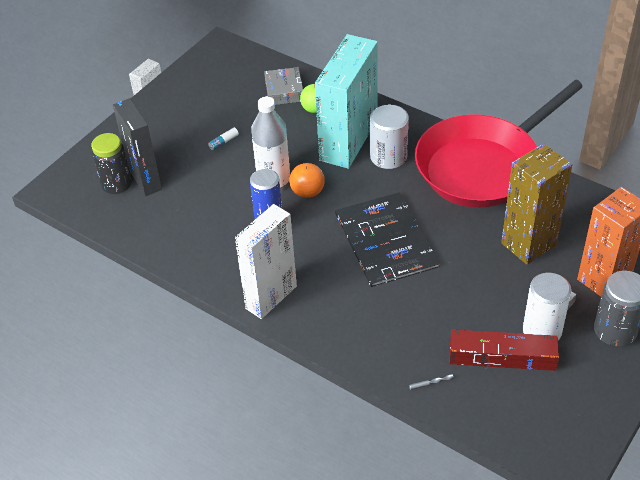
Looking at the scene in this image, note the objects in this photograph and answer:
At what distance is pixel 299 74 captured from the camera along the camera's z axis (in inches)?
87.57

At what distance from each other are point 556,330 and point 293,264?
1.515 ft

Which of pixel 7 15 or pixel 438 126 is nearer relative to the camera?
pixel 438 126

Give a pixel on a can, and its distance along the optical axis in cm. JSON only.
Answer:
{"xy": [389, 136], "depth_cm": 199.3}

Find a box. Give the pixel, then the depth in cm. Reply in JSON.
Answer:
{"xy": [137, 146], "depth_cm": 194.3}

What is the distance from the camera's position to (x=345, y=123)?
198.0 centimetres

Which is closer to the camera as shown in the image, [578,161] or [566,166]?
[566,166]

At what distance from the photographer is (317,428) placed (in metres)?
2.70

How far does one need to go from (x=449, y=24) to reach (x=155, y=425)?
75.05 inches

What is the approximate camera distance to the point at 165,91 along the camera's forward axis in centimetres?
224.9

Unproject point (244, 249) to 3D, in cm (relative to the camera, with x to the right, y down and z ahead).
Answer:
(-12.4, 1.6, 170.5)

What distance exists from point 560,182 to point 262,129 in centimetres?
54.5

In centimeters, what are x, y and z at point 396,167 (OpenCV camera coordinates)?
(15.1, -14.3, 205.9)

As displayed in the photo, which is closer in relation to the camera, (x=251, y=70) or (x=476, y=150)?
(x=476, y=150)

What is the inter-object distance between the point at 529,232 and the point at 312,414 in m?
1.09

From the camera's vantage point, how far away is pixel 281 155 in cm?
196.4

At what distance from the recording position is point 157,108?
2.21 m

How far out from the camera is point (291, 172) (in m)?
2.00

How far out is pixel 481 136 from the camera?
82.79 inches
